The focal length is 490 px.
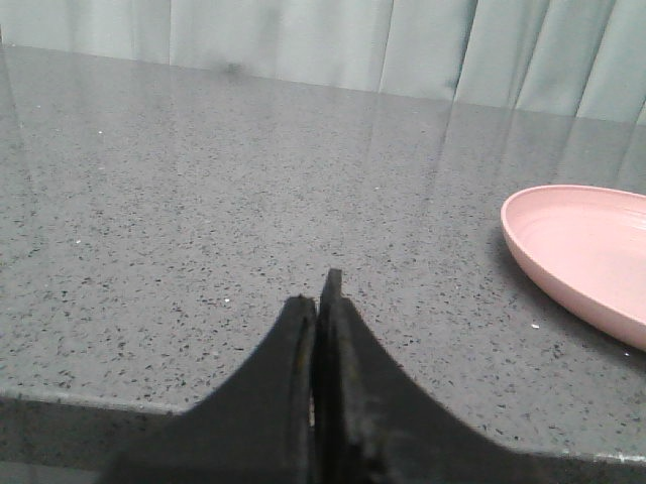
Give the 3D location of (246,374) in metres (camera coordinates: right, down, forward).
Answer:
(-0.012, 0.025, 0.081)

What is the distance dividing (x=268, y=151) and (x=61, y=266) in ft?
0.771

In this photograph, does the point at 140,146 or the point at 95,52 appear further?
the point at 95,52

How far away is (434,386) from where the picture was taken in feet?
0.696

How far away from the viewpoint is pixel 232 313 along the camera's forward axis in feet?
0.792

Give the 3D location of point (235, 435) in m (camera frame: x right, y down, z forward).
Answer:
(-0.011, 0.027, 0.062)

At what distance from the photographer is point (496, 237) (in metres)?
0.349

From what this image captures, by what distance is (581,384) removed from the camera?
0.223 metres

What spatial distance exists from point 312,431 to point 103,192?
29.4 cm

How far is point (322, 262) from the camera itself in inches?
11.53

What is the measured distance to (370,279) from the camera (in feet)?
0.925

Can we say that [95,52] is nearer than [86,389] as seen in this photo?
No

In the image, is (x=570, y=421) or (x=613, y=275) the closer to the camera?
(x=570, y=421)

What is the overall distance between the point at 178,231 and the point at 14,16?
638 mm

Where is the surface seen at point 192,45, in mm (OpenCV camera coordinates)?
(-196, -259, 742)

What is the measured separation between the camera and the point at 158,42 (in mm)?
741

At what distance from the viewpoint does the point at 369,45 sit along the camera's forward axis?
28.74 inches

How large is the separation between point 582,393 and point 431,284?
9.2cm

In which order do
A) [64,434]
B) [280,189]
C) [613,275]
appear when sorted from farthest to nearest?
[280,189] → [613,275] → [64,434]

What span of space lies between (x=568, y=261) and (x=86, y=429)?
28.7 cm

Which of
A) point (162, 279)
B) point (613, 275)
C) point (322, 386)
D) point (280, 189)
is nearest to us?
point (322, 386)

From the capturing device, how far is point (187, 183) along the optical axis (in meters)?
0.374

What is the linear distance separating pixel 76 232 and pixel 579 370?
278 millimetres
